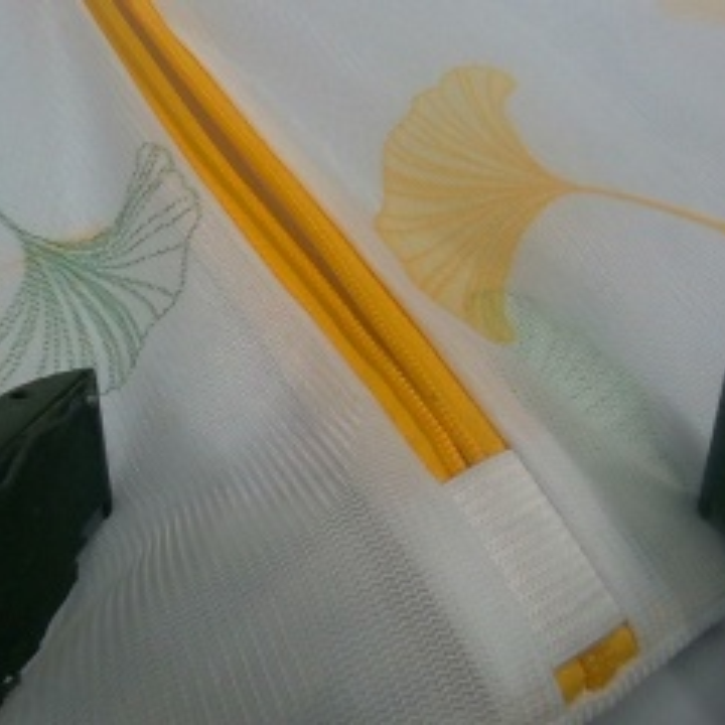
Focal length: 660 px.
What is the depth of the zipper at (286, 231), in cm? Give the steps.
Actual size: about 1.3 cm
Opposite edges: (260, 252), (317, 207)
Size in the image = sqrt((317 - 260)^2 + (252 - 207)^2) = 73 px
Distance from the camera = focal length * actual size / size in the image = 660 * 1.3 / 73 = 11.8 cm
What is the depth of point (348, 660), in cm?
7.5
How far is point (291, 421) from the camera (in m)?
0.090
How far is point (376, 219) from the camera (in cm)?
11.9
